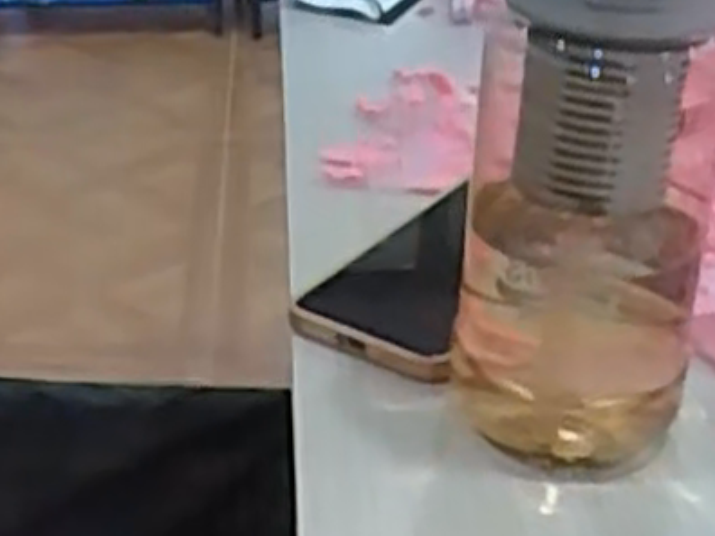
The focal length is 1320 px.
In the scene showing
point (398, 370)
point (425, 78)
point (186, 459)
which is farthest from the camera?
point (186, 459)

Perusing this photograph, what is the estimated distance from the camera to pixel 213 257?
2005mm

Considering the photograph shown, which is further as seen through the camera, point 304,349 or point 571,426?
point 304,349

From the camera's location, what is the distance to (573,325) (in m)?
0.492

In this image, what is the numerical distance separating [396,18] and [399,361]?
42.6 cm

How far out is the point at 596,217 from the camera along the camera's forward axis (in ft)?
1.433

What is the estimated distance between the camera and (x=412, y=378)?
1.710 feet

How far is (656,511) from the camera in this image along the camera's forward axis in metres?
0.462

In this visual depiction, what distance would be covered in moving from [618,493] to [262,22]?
7.384 feet

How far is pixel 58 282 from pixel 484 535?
59.16 inches

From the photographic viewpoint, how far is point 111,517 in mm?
1128

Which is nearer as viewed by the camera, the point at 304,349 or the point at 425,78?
the point at 304,349

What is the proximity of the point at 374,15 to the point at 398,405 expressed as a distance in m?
0.460

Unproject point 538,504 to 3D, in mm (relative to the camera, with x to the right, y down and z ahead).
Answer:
(61, 80, 464)

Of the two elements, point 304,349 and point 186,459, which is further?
point 186,459

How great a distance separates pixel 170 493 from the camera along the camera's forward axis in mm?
1125

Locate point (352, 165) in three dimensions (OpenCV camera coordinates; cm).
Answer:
(-0.3, -5.3, 68.0)

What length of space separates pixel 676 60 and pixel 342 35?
487mm

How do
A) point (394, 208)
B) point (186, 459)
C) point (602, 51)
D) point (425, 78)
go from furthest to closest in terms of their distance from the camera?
point (186, 459), point (425, 78), point (394, 208), point (602, 51)

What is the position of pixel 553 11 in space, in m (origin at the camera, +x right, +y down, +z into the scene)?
(0.058, -0.076, 0.398)

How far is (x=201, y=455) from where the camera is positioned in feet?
3.640

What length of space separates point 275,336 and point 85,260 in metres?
0.379

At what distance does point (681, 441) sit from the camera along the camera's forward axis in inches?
19.31
